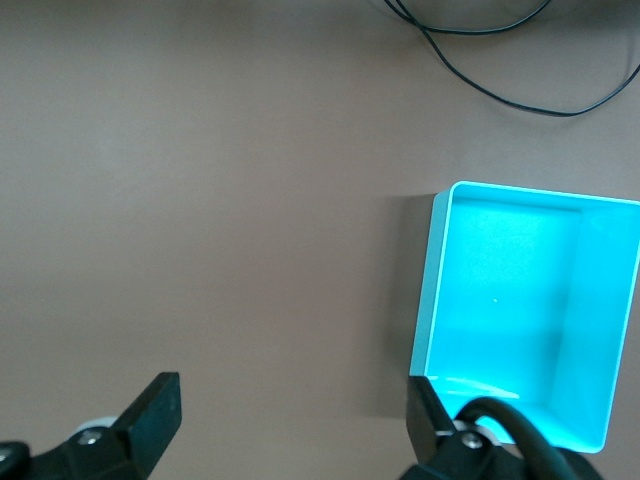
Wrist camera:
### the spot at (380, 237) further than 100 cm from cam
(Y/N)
N

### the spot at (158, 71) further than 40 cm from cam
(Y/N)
Y

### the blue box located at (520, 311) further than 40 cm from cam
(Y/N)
Y

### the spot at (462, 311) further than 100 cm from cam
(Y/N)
N

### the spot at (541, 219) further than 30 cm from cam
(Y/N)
Y

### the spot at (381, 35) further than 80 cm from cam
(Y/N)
N

